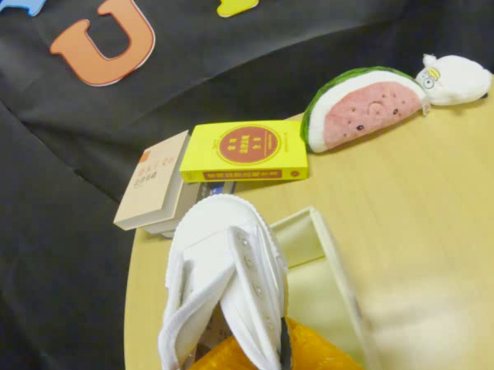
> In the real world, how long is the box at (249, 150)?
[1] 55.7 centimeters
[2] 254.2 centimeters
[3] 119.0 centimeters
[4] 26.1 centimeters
[4] 26.1 centimeters
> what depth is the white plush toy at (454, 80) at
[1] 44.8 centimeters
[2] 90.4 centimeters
[1] 44.8 centimeters
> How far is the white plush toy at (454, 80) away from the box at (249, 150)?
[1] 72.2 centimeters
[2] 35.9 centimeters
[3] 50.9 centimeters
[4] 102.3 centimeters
[3] 50.9 centimeters
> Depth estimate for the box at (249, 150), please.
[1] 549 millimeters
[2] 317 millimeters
[1] 549 millimeters
